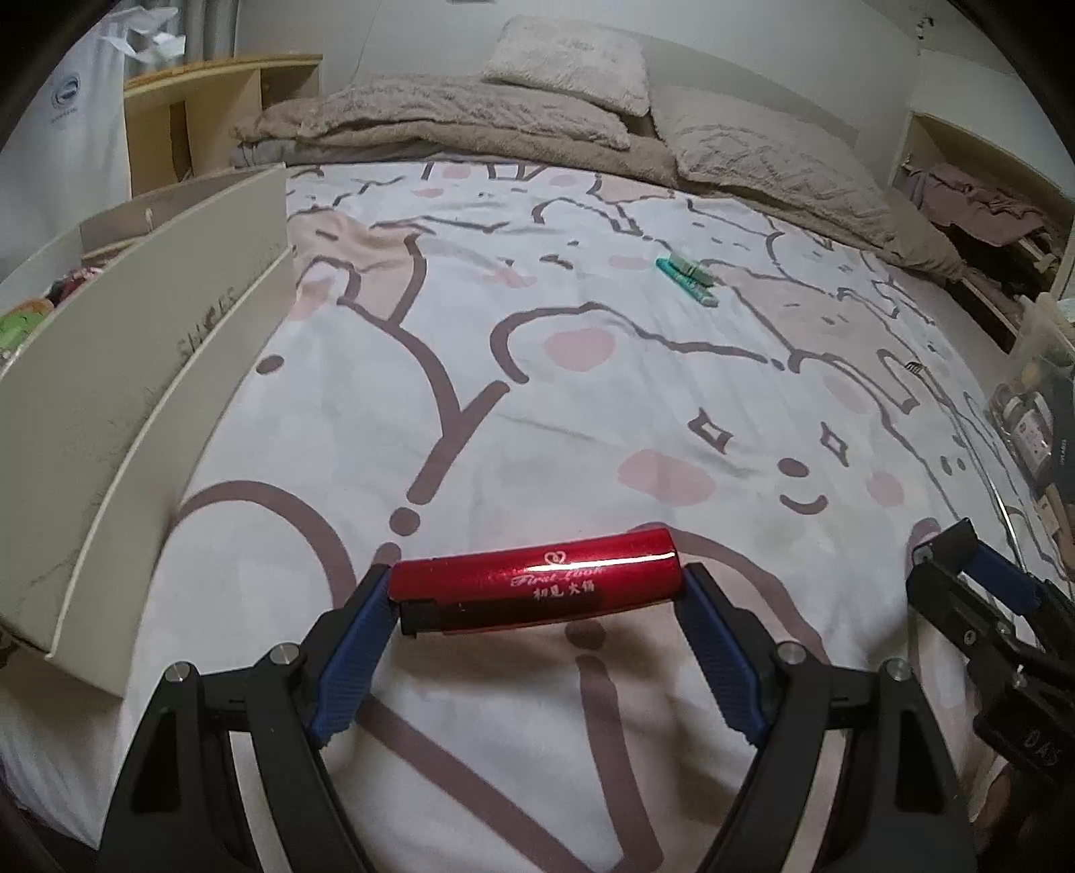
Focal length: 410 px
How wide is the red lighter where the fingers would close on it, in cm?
2.1cm
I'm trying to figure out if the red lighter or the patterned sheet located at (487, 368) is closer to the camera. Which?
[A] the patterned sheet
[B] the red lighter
[B] the red lighter
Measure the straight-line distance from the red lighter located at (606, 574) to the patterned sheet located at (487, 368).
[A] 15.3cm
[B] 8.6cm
[A] 15.3cm
